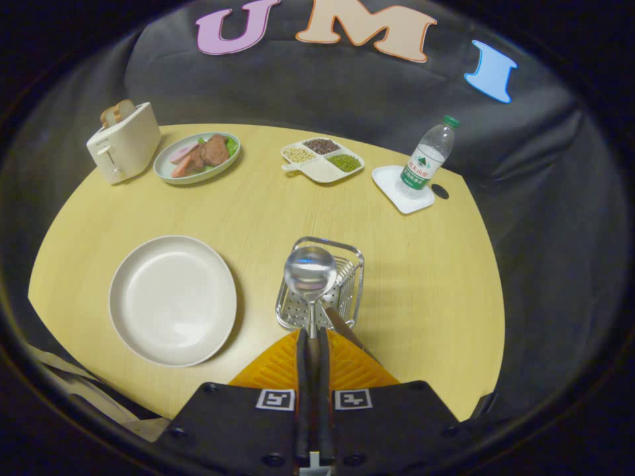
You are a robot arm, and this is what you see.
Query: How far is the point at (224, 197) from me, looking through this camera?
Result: 0.376 m
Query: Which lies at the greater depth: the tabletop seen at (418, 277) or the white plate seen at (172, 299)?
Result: the tabletop
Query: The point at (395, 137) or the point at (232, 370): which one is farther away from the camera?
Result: the point at (395, 137)
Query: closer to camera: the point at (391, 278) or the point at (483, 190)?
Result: the point at (391, 278)
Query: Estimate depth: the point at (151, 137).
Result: 0.385 m
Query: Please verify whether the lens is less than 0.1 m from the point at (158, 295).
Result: no
